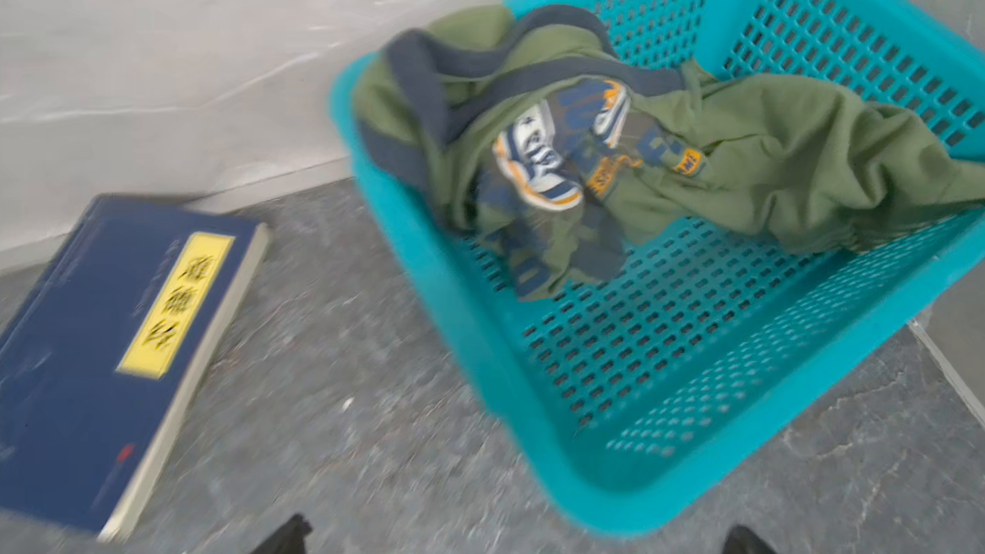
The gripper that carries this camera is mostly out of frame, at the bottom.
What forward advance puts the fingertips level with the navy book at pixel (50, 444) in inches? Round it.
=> Around 5 in to go.
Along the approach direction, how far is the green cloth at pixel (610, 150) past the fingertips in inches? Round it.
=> It's 9 in.
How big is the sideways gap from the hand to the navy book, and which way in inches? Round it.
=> 10 in left, more or less.
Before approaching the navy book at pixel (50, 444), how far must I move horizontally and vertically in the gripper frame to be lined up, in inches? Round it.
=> It's 10 in left and 4 in down in the gripper's frame.
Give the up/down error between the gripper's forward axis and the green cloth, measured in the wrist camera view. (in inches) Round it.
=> Around 1 in up, I think.
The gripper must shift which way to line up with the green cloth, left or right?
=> Right.
